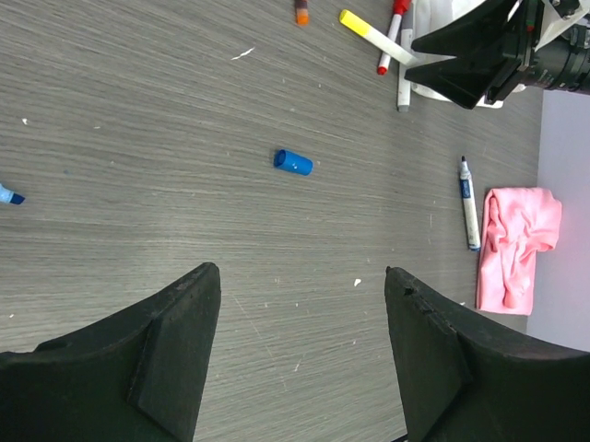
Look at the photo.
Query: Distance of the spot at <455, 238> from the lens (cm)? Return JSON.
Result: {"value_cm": 54.4}
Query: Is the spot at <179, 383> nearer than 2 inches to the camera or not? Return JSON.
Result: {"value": false}
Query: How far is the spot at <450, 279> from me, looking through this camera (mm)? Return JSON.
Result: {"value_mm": 539}
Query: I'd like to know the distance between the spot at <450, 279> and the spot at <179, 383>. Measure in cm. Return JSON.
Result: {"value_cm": 50.1}
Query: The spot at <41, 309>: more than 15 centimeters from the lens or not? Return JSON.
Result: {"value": true}
